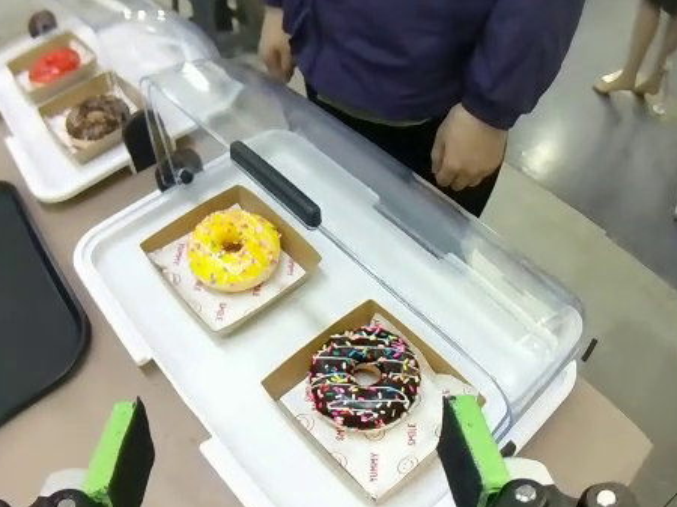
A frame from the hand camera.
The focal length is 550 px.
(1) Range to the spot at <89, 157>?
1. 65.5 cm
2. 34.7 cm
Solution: 1
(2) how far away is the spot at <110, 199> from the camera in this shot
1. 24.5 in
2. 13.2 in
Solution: 1
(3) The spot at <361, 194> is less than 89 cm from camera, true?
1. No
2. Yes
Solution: 2
